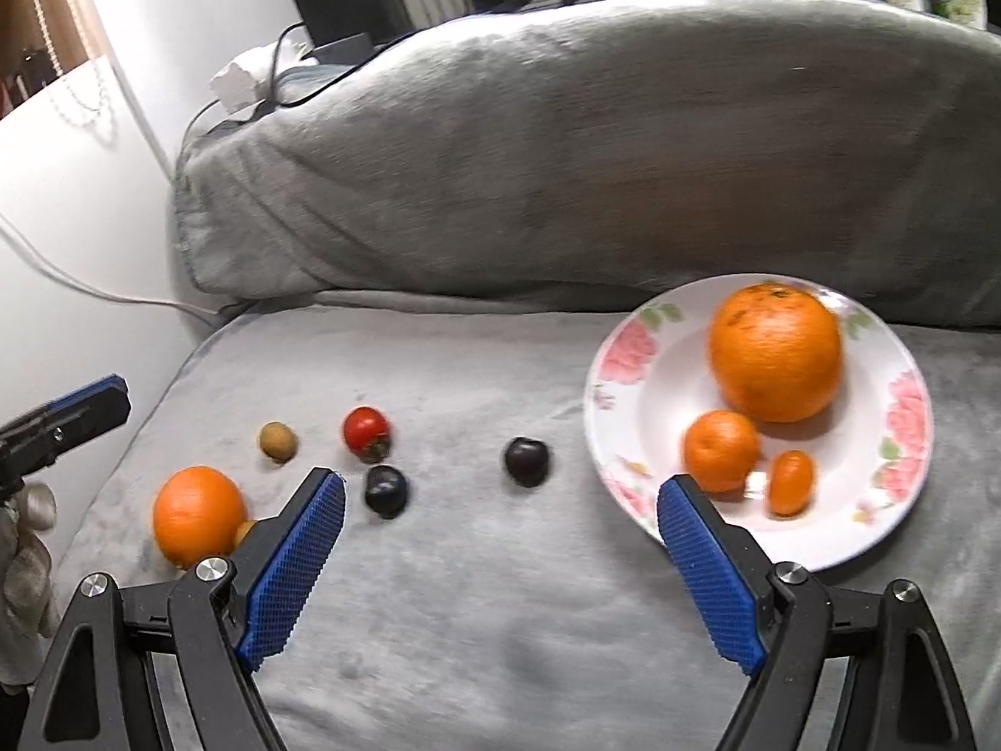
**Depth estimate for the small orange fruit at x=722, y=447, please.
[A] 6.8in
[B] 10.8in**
[A] 6.8in

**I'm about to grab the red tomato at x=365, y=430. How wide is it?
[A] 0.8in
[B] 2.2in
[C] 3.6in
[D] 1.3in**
[D] 1.3in

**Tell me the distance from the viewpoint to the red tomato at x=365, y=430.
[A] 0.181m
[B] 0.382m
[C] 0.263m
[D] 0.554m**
[C] 0.263m

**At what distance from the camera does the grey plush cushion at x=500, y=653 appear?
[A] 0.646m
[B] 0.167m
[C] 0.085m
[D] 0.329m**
[B] 0.167m

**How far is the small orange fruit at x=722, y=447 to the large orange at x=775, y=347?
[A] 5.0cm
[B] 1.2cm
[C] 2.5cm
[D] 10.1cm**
[A] 5.0cm

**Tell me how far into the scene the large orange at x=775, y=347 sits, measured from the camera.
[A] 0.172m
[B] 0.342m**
[A] 0.172m

